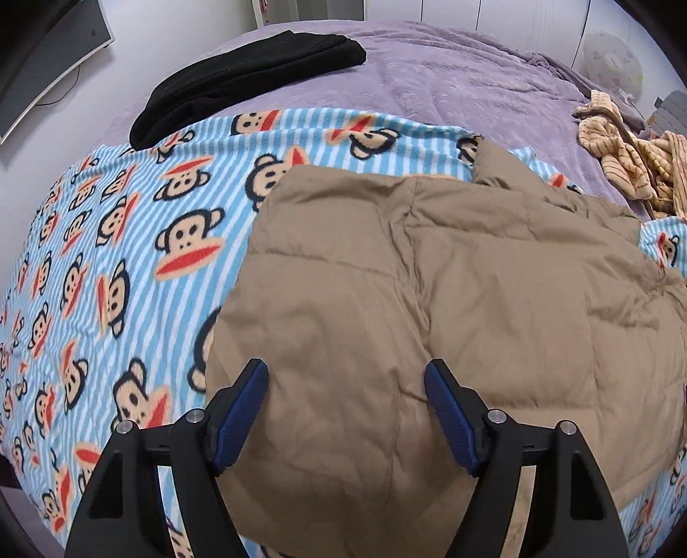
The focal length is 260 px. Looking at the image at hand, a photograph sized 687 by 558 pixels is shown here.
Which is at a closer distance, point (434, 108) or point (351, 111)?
point (351, 111)

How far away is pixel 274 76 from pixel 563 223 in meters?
0.480

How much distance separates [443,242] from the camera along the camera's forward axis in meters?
0.152

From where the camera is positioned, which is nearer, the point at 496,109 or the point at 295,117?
the point at 295,117

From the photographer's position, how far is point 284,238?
0.513 feet

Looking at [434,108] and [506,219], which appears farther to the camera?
[434,108]

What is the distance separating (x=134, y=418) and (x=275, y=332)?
16.6 centimetres

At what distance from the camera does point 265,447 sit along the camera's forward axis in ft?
0.368

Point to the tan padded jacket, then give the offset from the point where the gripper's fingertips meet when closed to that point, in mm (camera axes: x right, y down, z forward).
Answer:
(451, 301), offset (55, -31, 0)

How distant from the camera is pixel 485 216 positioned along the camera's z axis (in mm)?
157

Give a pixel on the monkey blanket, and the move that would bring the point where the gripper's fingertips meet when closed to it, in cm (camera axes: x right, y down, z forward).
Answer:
(129,258), offset (-22.4, -7.1, 7.5)

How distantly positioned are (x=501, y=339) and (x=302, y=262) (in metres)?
0.114

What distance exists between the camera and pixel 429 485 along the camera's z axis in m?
0.097

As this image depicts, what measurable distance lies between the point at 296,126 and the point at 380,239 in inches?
8.48

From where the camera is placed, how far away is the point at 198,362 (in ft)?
0.567

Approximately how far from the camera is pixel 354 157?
0.809ft

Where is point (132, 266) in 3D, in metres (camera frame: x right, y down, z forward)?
(-0.213, -0.026, 0.201)

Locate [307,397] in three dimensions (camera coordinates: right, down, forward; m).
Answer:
(-0.019, 0.051, 0.120)

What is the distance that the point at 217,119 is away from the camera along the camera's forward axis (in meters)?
0.278
